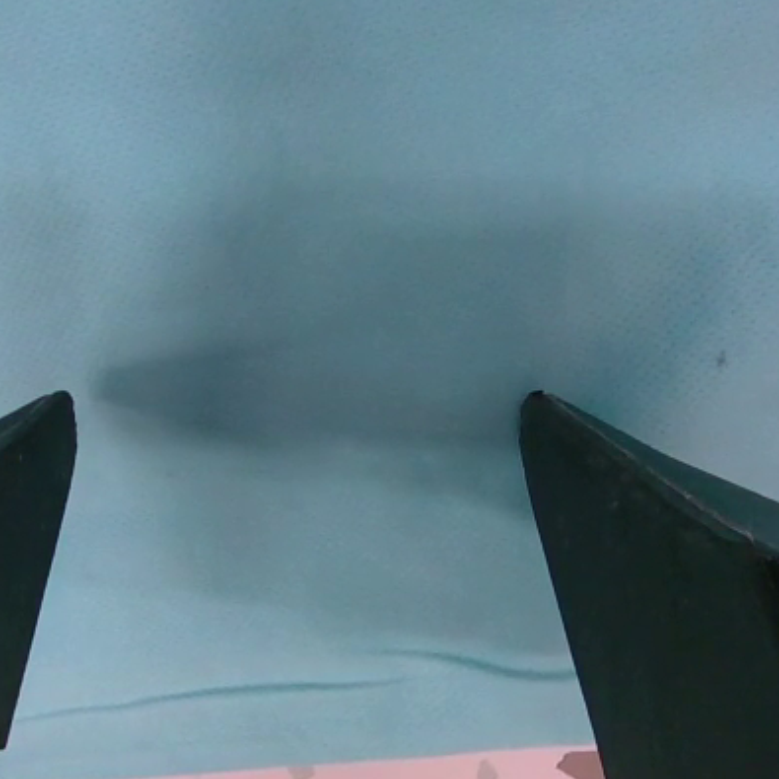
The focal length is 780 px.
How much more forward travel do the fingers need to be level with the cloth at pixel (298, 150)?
28 mm.

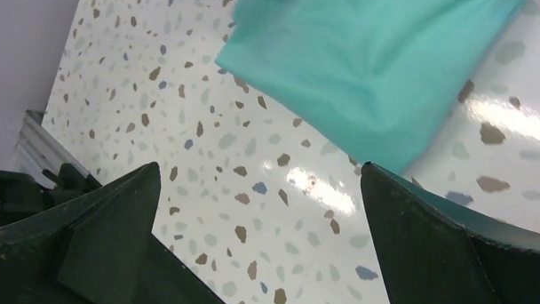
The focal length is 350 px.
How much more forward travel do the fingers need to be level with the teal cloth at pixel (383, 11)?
195 mm.

